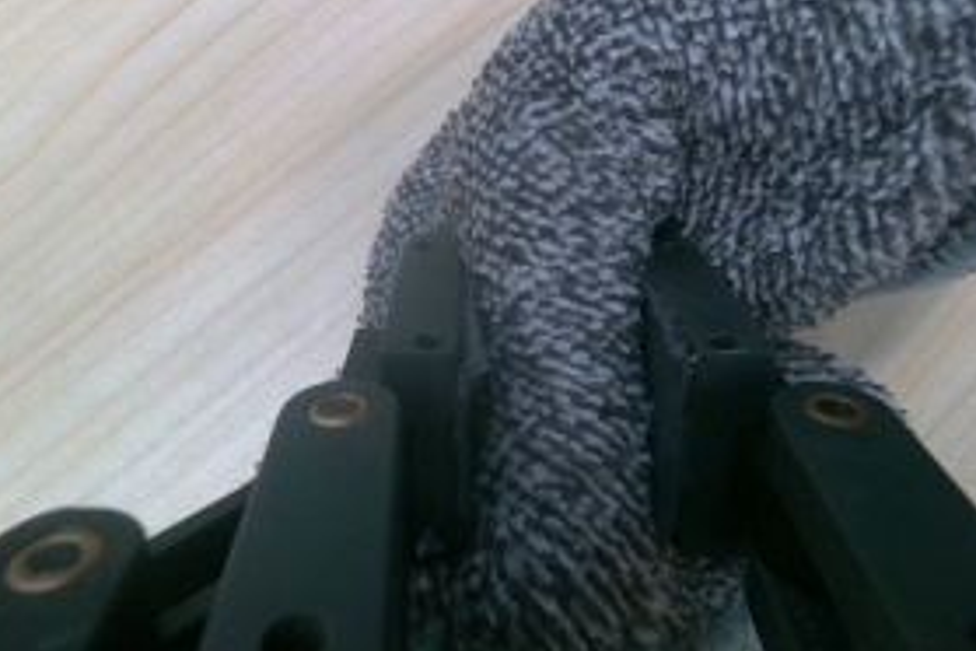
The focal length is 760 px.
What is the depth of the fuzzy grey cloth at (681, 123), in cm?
8.5
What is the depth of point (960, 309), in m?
0.13
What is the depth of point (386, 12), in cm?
16.0
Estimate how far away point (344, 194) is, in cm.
14.8
